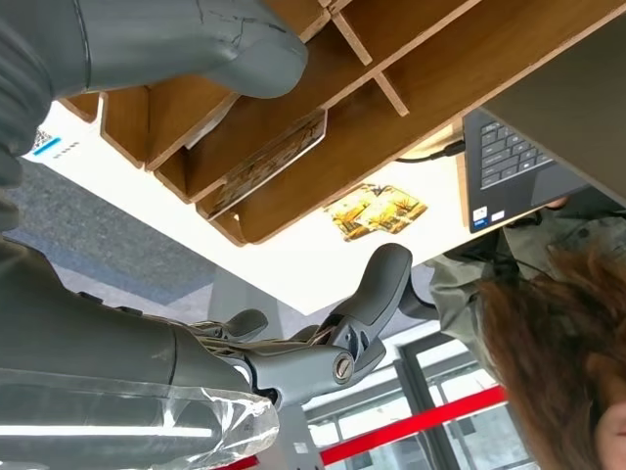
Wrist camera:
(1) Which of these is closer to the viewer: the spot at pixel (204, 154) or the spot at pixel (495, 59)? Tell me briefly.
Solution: The spot at pixel (495, 59), by the look of it.
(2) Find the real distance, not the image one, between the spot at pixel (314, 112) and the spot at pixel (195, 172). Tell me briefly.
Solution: About 2.6 in.
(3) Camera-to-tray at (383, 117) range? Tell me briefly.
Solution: 7.3 in from the camera.
